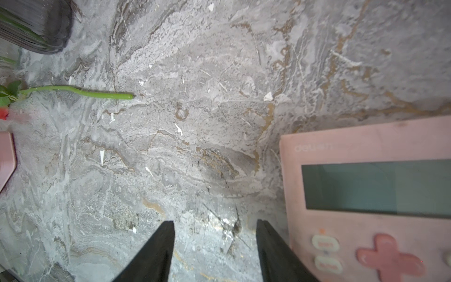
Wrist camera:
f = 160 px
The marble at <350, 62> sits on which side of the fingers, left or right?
right
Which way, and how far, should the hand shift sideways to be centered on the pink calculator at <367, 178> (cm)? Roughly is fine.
right by 7
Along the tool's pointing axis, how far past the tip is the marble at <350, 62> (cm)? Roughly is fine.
4
